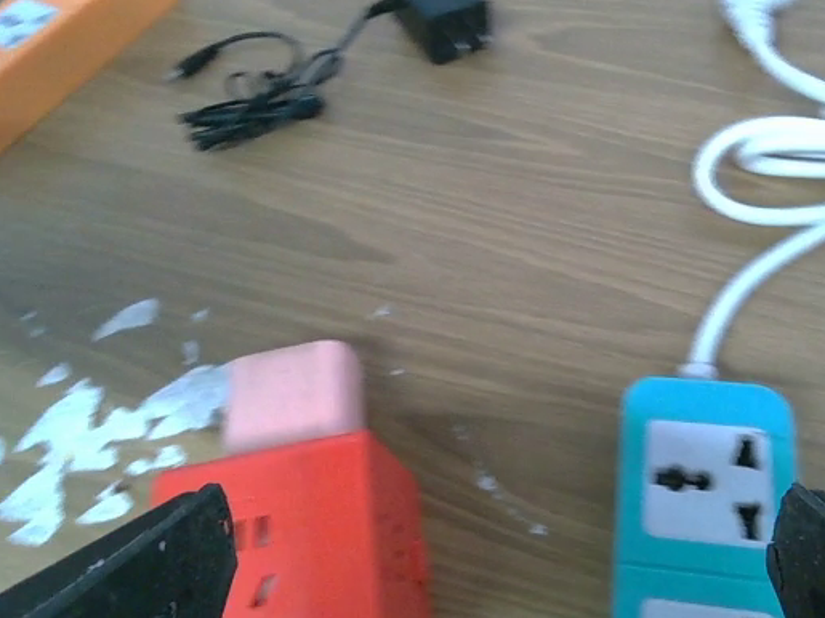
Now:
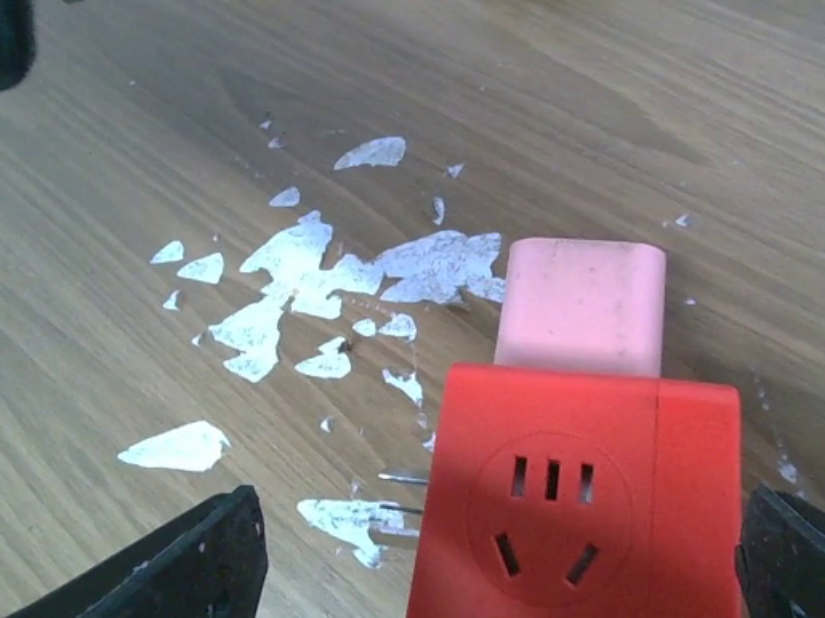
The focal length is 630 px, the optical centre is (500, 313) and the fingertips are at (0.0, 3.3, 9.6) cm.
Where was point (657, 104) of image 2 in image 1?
[353, 224]
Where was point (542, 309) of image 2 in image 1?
[252, 410]
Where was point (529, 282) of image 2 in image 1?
[241, 392]
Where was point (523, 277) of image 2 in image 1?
[237, 389]
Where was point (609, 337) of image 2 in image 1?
[302, 416]
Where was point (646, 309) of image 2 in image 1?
[328, 388]
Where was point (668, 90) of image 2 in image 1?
[360, 211]
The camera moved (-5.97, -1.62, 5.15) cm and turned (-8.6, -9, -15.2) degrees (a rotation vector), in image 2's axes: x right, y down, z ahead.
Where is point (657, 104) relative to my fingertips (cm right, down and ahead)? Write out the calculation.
In image 1: (353, 224)
Lens distortion: small
Corrected for the turn = (353, 224) rotated by (8.6, 9, 15.2) degrees = (491, 105)
Parallax in x = 491 - 657 = -166 px
Pixels from centre = 491 - 500 = -9 px
Depth = (focal length * move right - pixels from centre * move ahead) / parallax = (630 * (-5.97) - (-9) * 5.15) / (-166) = (-3761.1 - (-46.35)) / (-166) = -3714.75 / (-166) = 22.4 cm
Right of the camera = (x - centre x) * depth / focal length = (657 - 500) * 22.4 / 630 = 5.6 cm
Down from the camera = (y - centre y) * depth / focal length = (104 - 313) * 22.4 / 630 = -7.4 cm
Offset = (right, down, depth) - fingertips = (5.6, -7.4, 22.4) - (0.0, 3.3, 9.6) = (5.6, -10.7, 12.8) cm
If I closed now, would that point be between the fingertips? no
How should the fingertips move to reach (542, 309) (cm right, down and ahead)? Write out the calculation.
In image 1: (252, 410)
Lens distortion: small
Corrected for the turn = (252, 410) rotated by (8.6, 9, 15.2) degrees = (357, 261)
Parallax in x = 357 - 542 = -185 px
Pixels from centre = 357 - 500 = -143 px
Depth = (focal length * move right - pixels from centre * move ahead) / parallax = (630 * (-5.97) - (-143) * 5.15) / (-185) = (-3761.1 - (-736.45)) / (-185) = -3024.65 / (-185) = 16.3 cm
Right of the camera = (x - centre x) * depth / focal length = (542 - 500) * 16.3 / 630 = 1.1 cm
Down from the camera = (y - centre y) * depth / focal length = (309 - 313) * 16.3 / 630 = -0.1 cm
Offset = (right, down, depth) - fingertips = (1.1, -0.1, 16.3) - (0.0, 3.3, 9.6) = (1.1, -3.4, 6.7) cm
If I closed now, would that point be between the fingertips? no
